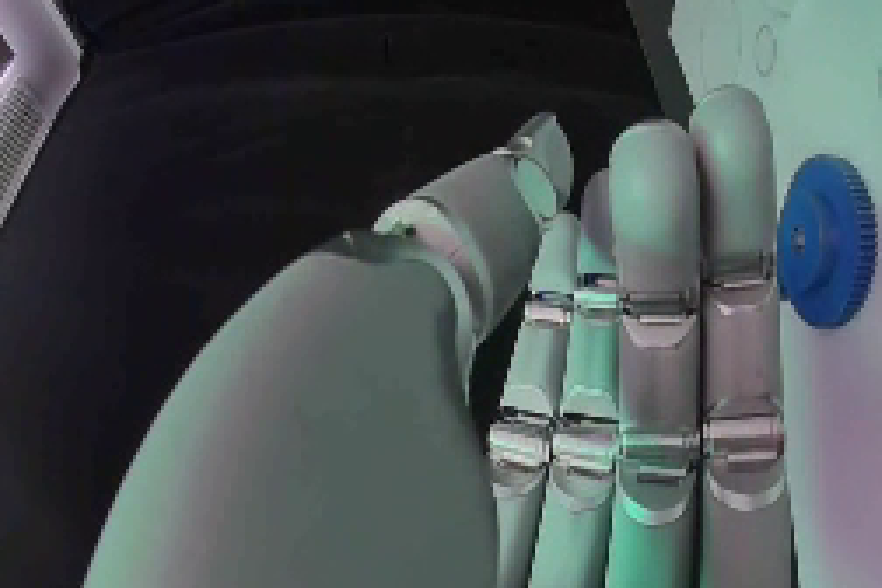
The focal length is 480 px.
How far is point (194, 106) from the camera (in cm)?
94.1
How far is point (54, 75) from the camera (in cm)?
117.6
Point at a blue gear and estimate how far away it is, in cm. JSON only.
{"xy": [827, 232], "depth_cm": 15.4}
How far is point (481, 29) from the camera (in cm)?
80.4
